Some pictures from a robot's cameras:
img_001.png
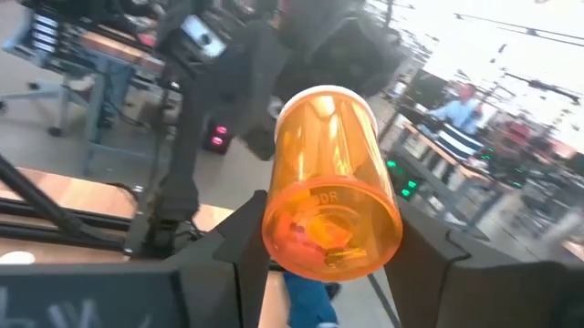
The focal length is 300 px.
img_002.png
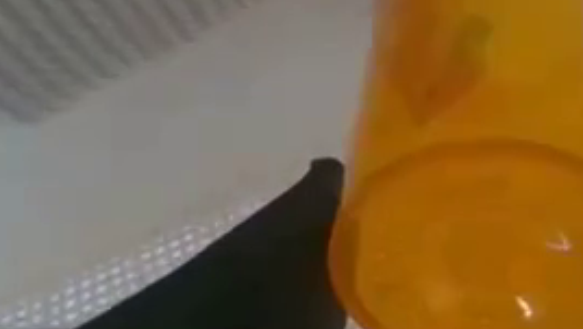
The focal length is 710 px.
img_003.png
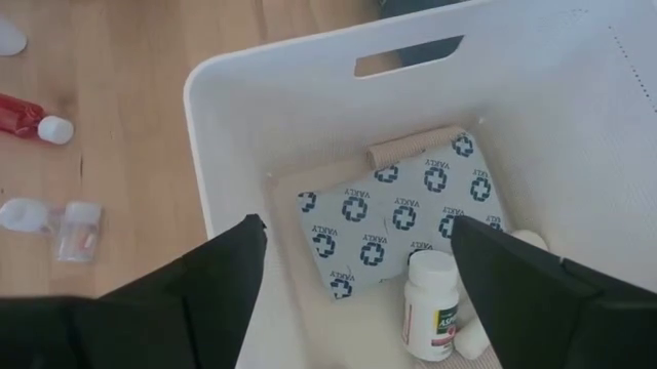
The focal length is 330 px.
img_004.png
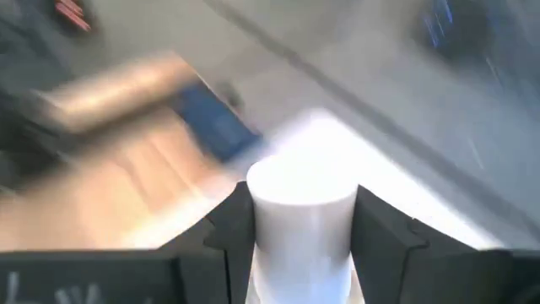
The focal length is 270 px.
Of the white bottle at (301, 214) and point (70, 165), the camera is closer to the white bottle at (301, 214).
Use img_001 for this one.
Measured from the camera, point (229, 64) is 0.6 ft away.
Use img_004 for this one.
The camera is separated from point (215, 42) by 7.1 ft.
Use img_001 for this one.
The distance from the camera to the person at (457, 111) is 12.5 ft.
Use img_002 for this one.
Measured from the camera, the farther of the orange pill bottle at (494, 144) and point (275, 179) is point (275, 179).
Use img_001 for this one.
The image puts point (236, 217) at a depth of 0.3 ft.
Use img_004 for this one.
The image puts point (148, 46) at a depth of 6.9 ft.
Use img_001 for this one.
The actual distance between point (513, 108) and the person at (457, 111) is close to 1.9 ft.
